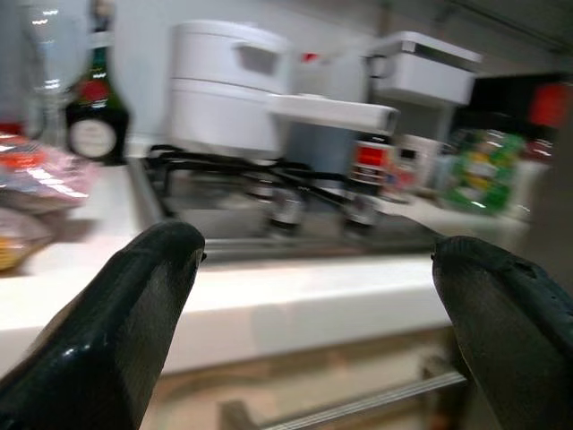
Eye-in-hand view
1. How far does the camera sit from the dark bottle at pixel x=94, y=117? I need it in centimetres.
Roughly 52.5 cm from the viewpoint.
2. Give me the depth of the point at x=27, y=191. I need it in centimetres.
It's roughly 21.2 cm from the lens.
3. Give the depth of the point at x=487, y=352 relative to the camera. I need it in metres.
0.078 m, roughly.
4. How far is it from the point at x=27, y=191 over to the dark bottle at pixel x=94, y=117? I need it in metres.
Best guess: 0.360 m.
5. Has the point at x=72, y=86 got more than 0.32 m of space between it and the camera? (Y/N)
Y
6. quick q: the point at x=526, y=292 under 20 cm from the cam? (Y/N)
Y
